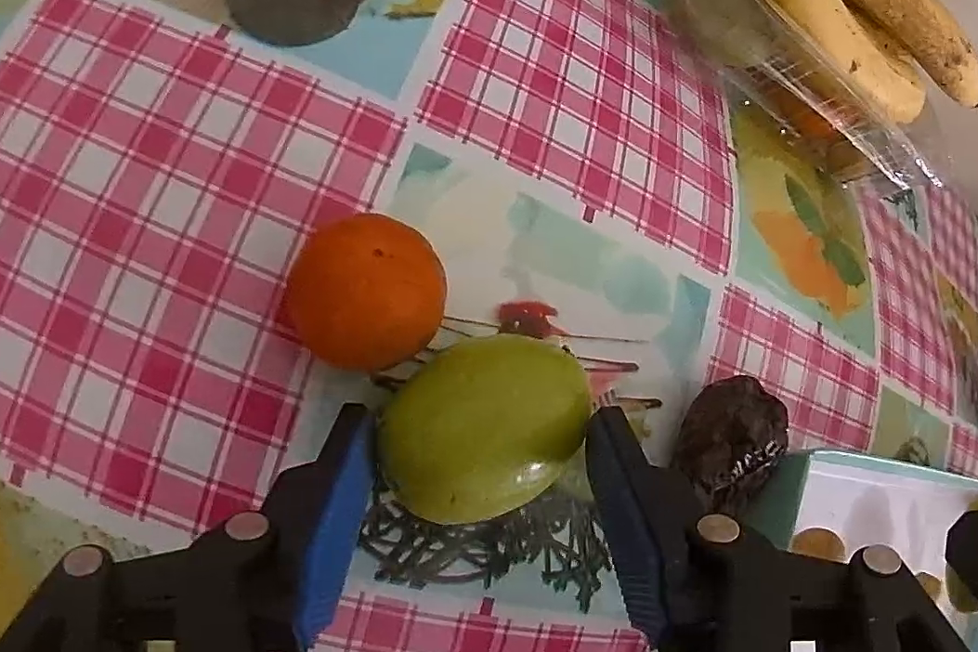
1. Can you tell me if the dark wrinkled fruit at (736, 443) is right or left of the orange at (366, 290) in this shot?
Right
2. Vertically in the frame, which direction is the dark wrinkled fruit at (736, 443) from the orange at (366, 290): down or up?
Down
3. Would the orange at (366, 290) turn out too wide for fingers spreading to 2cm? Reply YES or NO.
YES
